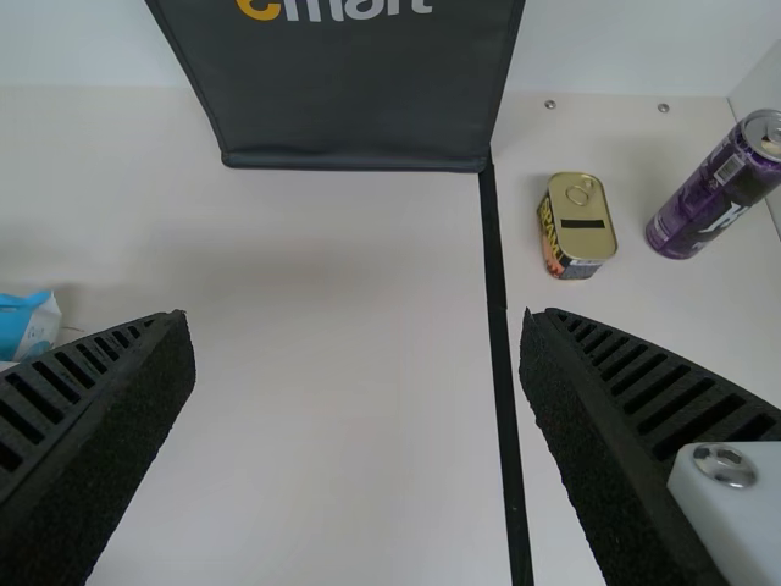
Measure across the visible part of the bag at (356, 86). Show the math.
Real size ≈ 29.3 cm
Opposite edges: (193, 86), (503, 86)
Apparent size = 503 − 193 = 310 px
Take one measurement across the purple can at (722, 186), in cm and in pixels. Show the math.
Real size ≈ 5.3 cm
Opposite edges: (701, 165), (746, 209)
Apparent size = √((746 − 701)² + (209 − 165)²) = 63 px
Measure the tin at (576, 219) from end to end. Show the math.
Real size ≈ 11.0 cm
Opposite edges: (570, 173), (584, 278)
Apparent size = √((584 − 570)² + (278 − 173)²) = 106 px
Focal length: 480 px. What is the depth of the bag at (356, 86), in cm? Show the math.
Depth = focal length × real size ÷ apparent size = 480 × 29.3 ÷ 310 = 45.4 cm
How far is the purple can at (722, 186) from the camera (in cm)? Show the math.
Depth = focal length × real size ÷ apparent size = 480 × 5.3 ÷ 63 = 40.4 cm
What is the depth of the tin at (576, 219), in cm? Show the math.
Depth = focal length × real size ÷ apparent size = 480 × 11.0 ÷ 106 = 49.8 cm
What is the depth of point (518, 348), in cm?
45.9
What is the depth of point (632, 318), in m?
0.47
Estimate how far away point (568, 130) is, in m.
0.58
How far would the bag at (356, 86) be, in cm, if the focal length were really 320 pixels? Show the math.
Depth = focal length × real size ÷ apparent size = 320 × 29.3 ÷ 310 = 30.2 cm
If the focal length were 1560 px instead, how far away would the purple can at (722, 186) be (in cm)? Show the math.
Depth = focal length × real size ÷ apparent size = 1560 × 5.3 ÷ 63 = 131.2 cm
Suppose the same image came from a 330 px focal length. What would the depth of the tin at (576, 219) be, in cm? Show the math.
Depth = focal length × real size ÷ apparent size = 330 × 11.0 ÷ 106 = 34.2 cm
